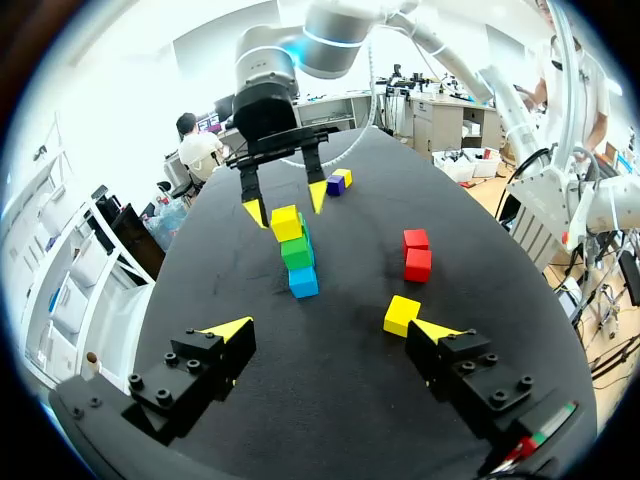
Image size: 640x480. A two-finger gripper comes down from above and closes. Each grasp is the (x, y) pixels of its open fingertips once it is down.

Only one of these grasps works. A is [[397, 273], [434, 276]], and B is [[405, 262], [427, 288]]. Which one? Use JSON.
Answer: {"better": "A", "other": "finger_hits_object"}

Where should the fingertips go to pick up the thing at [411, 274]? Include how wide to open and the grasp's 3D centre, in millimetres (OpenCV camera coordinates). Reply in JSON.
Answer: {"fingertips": [[396, 259], [434, 260]], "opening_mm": 54, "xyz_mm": [115, 20, 266]}

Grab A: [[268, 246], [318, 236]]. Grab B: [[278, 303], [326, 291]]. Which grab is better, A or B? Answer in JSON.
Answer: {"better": "A", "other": "misses"}

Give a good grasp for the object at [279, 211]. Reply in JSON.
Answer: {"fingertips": [[271, 244], [313, 237]]}

